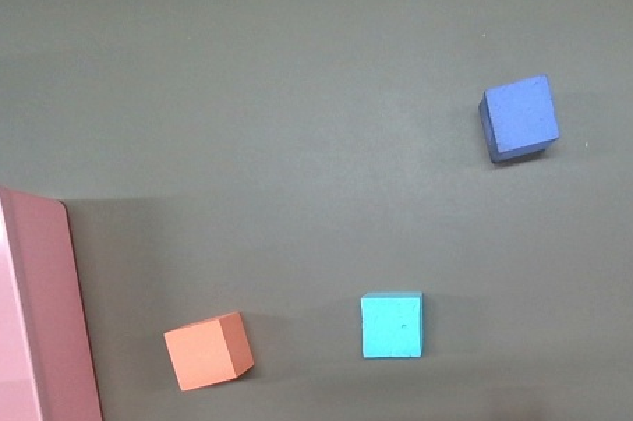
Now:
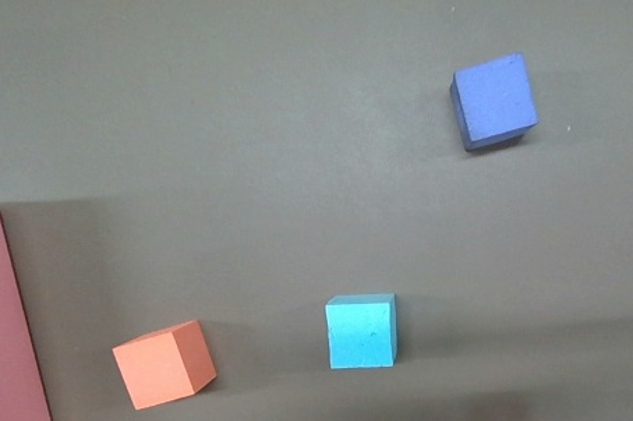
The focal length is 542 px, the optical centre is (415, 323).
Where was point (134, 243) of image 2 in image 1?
[186, 239]
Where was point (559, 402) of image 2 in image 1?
[573, 398]
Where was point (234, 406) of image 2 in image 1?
[270, 393]
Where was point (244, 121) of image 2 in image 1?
[291, 131]
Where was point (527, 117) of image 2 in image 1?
[550, 132]
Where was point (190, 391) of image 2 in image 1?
[232, 374]
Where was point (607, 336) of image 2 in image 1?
[619, 337]
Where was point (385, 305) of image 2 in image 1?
[415, 300]
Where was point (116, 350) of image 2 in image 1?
[167, 335]
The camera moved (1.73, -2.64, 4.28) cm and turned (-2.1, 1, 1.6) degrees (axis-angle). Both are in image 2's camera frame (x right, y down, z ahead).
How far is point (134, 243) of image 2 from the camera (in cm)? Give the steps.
Match in image 1: (186, 239)
Lens distortion: small
With the camera's turn undone = (186, 239) rotated by (2.1, -1, -1.6) degrees = (171, 224)
Shift in x = 171 - 134 = 37 px
Pixels from centre = 171 - 415 = -244 px
Depth = (focal length · move right - pixels from centre · move ahead) / shift = (542 · 1.73 - (-244) · 4.28) / 37 = (937.66 - (-1044.32)) / 37 = 1981.98 / 37 = 53.6 cm
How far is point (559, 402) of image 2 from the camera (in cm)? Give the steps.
Match in image 1: (573, 398)
Lens distortion: small
With the camera's turn undone = (573, 398) rotated by (2.1, -1, -1.6) degrees = (564, 373)
Shift in y = 373 - 402 = -29 px
Pixels from centre = 373 - 323 = 50 px
Depth = (focal length · move down - pixels from centre · move ahead) / shift = (542 · (-2.64) - 50 · 4.28) / (-29) = (-1430.88 - 214) / (-29) = -1644.88 / (-29) = 56.7 cm
